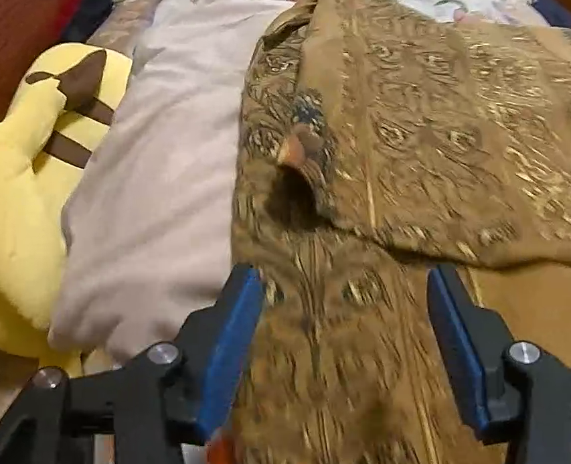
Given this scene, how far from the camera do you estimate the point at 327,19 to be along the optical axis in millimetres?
238

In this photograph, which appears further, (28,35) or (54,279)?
(28,35)

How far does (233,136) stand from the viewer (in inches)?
8.10

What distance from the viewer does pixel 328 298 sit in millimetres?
165

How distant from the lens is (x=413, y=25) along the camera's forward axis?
10.42 inches

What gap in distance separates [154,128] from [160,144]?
17mm

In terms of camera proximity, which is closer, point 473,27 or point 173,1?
point 473,27

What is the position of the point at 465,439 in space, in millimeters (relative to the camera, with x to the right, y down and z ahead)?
(65, 83, 134)

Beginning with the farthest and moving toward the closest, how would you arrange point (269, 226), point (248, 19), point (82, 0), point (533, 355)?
point (82, 0), point (248, 19), point (269, 226), point (533, 355)

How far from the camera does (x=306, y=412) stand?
14.4 centimetres

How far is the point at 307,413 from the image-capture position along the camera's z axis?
14.4 cm

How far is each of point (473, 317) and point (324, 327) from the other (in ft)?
0.259

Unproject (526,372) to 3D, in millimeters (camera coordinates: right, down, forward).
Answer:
(45, 30, 68)

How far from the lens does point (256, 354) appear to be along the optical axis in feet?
0.494

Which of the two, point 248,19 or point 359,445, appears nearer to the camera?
point 359,445

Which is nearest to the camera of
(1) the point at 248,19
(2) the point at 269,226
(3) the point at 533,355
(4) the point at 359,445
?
(3) the point at 533,355

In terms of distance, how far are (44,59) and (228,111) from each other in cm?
37.1

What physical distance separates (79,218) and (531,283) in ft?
0.779

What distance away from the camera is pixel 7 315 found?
0.316 m

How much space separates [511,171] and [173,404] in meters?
0.210

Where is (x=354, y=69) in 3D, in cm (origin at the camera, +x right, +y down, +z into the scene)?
(4.0, -9.7, 23.2)

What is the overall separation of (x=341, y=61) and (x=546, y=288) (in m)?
0.170

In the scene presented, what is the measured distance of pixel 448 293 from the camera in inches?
3.85
